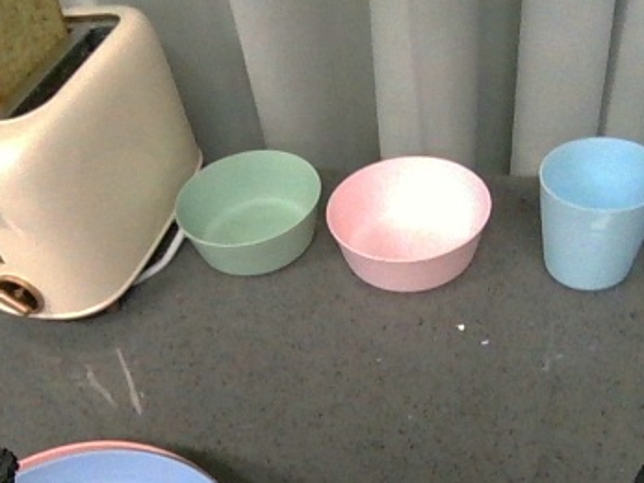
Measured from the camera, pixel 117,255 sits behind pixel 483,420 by one hundred two millimetres.
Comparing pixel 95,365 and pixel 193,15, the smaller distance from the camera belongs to pixel 95,365.
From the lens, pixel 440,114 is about five hundred ninety-five millimetres away.
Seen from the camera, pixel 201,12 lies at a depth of six hundred thirty-one millimetres.
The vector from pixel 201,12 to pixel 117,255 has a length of two hundred twenty-one millimetres.
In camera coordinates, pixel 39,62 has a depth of five hundred sixty-two millimetres.
